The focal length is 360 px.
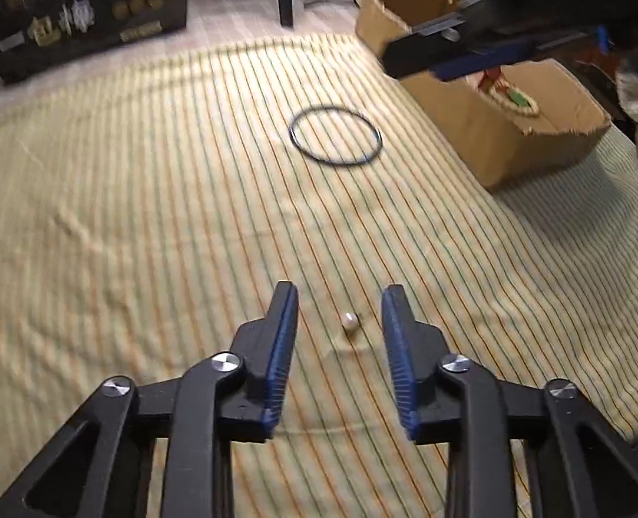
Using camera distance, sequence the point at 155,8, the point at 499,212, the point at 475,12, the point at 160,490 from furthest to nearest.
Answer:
the point at 155,8, the point at 499,212, the point at 160,490, the point at 475,12

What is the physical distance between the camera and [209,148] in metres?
0.242

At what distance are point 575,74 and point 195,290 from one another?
1873 mm

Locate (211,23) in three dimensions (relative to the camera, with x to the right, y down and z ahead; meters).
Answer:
(-0.128, -0.264, 0.341)

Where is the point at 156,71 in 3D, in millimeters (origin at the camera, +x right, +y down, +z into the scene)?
(-151, -164, 275)

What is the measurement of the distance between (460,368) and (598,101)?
1749mm

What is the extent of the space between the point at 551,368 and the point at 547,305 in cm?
4.6

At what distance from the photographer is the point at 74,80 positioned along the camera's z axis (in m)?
0.261

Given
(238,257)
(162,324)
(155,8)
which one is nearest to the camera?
(162,324)

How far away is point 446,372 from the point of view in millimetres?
78

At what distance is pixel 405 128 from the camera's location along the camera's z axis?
0.278m

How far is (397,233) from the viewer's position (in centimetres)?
22.8

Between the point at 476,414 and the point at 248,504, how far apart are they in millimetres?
134

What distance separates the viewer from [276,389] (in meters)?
0.082

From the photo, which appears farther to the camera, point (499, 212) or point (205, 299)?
point (499, 212)

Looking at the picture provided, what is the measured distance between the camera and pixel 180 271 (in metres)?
0.195

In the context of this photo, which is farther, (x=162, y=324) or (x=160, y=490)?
(x=162, y=324)

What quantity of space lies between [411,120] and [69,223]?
0.275 meters

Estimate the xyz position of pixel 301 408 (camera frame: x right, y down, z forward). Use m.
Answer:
(-0.009, 0.075, 0.171)

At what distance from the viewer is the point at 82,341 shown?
0.535ft

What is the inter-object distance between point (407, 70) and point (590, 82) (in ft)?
6.000

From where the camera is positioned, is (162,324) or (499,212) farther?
(499,212)

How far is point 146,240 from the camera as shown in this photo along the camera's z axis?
20.0 cm
